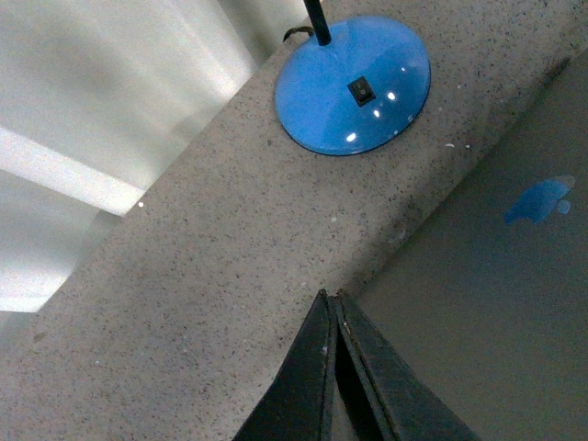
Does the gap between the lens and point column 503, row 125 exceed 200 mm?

Yes.

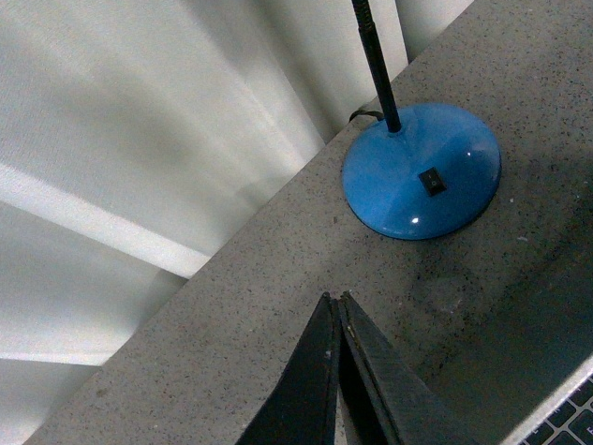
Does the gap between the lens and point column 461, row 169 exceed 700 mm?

No.

